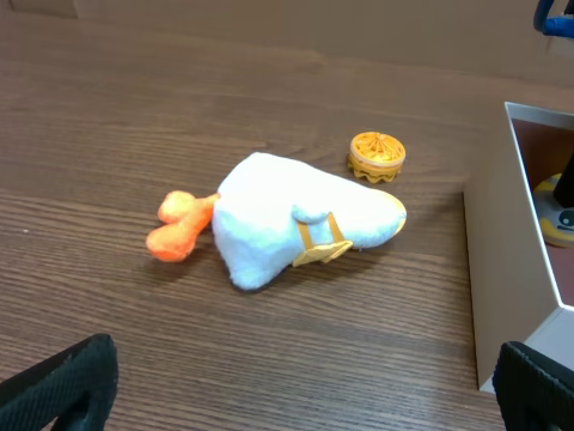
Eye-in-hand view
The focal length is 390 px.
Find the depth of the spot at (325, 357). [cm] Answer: Close to 23 cm.
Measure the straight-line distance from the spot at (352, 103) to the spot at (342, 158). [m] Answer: Estimated: 0.11 m.
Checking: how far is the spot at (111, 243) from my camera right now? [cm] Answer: Roughly 29 cm.
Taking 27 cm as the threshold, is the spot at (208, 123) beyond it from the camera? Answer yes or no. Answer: yes
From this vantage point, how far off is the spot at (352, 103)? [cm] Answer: About 46 cm from the camera.
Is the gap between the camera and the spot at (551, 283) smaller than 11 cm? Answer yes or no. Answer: no
